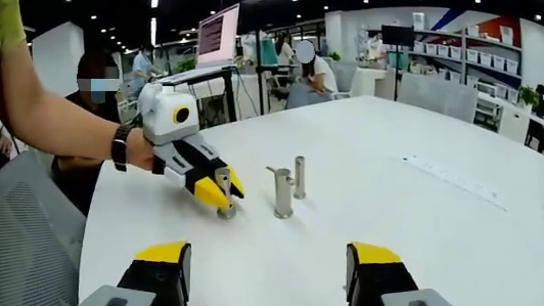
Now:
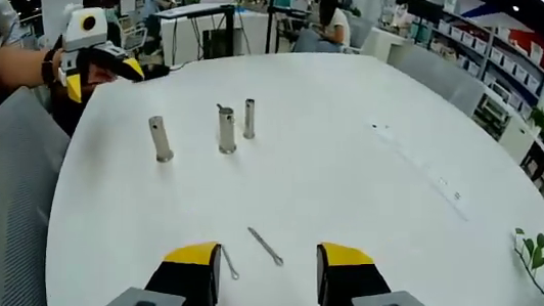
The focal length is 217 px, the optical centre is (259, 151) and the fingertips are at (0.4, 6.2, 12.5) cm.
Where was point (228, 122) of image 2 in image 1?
[286, 184]
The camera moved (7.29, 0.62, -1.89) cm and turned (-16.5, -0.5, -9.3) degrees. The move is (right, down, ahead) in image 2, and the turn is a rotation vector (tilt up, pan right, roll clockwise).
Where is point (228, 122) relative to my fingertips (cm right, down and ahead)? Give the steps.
In image 1: (286, 184)
Lens distortion: small
With the camera's turn undone = (286, 184) rotated by (16.5, 0.5, 9.3) degrees = (287, 125)
Disparity in x = 287 - 228 = 59 px
Pixels from centre = 287 - 259 = 28 px
Depth = (focal length * move right - pixels from centre * move ahead) / disparity = (217 * 7.29 - 28 * (-1.89)) / 59 = (1581.93 - (-52.92)) / 59 = 1634.85 / 59 = 27.7 cm
Right of the camera = (x - centre x) * depth / focal length = (228 - 259) * 27.7 / 217 = -4.0 cm
Down from the camera = (y - centre y) * depth / focal length = (122 - 151) * 27.7 / 217 = -3.7 cm
From the fingertips = (right, down, depth) - fingertips = (-4.0, -3.7, 27.7) - (0.4, 6.2, 12.5) = (-4.4, -9.9, 15.2) cm
Is that point where the fingertips would close? no
